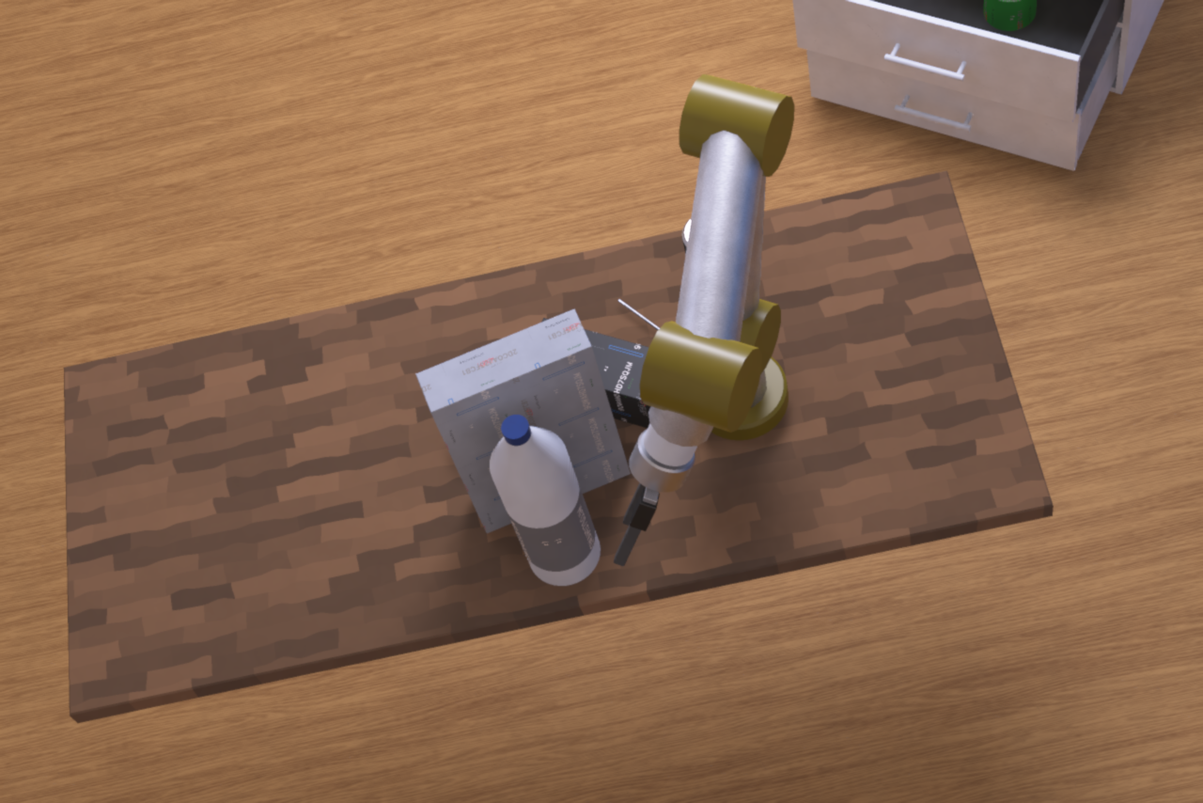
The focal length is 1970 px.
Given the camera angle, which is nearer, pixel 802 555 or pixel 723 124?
pixel 723 124

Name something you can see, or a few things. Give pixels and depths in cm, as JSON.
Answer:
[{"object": "box", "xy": [531, 387], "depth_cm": 217.8}]

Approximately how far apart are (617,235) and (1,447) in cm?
111.8

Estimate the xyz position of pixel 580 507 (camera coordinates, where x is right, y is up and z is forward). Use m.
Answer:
(-0.024, -0.120, 2.242)

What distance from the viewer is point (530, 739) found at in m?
2.954

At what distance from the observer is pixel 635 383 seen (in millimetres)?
2390

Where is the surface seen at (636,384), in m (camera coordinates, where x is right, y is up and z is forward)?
(0.043, 0.021, 2.389)

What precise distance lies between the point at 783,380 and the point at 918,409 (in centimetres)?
16.8

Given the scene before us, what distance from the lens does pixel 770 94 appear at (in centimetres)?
206.7

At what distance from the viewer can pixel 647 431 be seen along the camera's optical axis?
2.054 m

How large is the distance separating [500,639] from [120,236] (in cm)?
110.7

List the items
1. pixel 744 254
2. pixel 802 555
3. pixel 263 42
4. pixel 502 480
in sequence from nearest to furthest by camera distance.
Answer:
pixel 744 254, pixel 502 480, pixel 802 555, pixel 263 42

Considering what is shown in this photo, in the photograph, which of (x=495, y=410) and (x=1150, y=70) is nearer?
(x=495, y=410)

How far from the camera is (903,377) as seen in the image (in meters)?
2.419

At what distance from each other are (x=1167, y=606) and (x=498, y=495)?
1128 mm

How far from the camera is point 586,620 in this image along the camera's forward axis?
3.038 m

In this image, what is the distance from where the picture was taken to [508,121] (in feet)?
11.668

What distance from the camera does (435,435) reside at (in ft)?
8.143
